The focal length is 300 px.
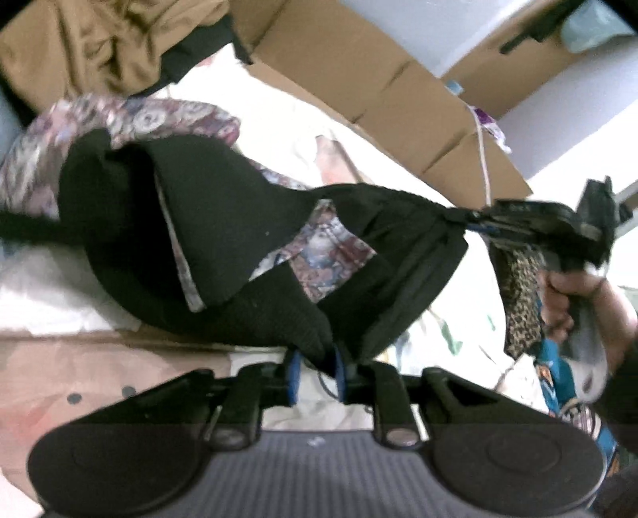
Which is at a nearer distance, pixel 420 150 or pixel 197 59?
pixel 197 59

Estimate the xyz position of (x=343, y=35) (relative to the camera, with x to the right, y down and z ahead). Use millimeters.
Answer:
(52, -481, 447)

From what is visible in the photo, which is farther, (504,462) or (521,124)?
(521,124)

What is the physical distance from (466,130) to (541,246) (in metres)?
0.465

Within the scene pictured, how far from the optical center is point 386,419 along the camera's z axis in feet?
0.213

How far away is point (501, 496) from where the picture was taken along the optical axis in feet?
0.112

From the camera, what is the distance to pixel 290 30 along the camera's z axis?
0.451 metres

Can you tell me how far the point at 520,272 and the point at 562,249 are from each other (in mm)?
505

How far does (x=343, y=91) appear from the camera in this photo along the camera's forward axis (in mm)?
544

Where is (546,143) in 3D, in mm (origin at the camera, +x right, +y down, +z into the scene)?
(594, -345, 541)

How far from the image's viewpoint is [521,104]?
2.138 ft

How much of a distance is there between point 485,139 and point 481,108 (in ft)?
1.125

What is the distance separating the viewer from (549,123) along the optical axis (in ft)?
1.777

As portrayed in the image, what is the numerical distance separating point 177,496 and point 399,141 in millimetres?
693

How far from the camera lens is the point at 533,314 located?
24.13 inches

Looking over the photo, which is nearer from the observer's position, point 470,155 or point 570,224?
point 570,224

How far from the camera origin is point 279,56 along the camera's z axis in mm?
503

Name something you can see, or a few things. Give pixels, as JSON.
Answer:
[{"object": "black floral-lined garment", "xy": [223, 223]}]
